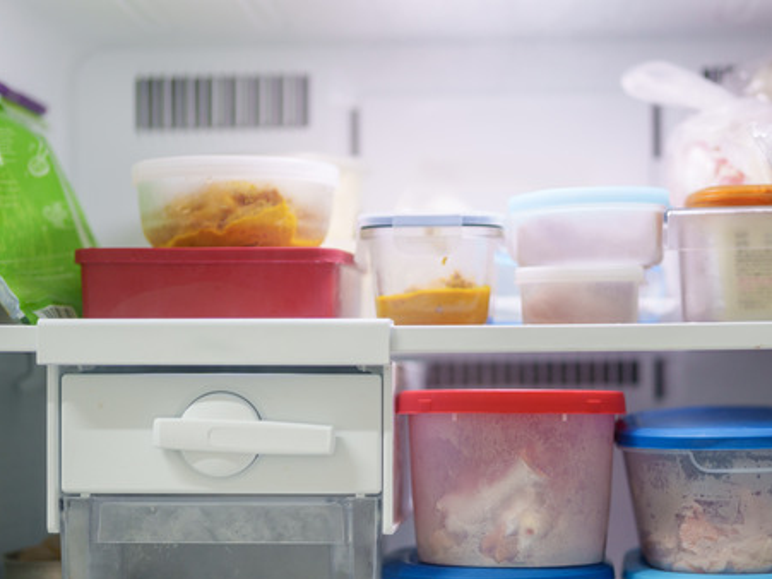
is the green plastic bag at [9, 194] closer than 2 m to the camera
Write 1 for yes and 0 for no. 1
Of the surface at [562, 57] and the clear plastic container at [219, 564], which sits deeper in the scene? the surface at [562, 57]
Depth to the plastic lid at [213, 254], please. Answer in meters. 0.808 m
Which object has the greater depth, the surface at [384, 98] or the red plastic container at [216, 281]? the surface at [384, 98]
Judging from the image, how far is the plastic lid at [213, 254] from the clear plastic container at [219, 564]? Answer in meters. 0.157 m
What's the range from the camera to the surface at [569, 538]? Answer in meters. 0.805 m
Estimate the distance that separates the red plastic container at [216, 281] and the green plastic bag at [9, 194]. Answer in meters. 0.132 m
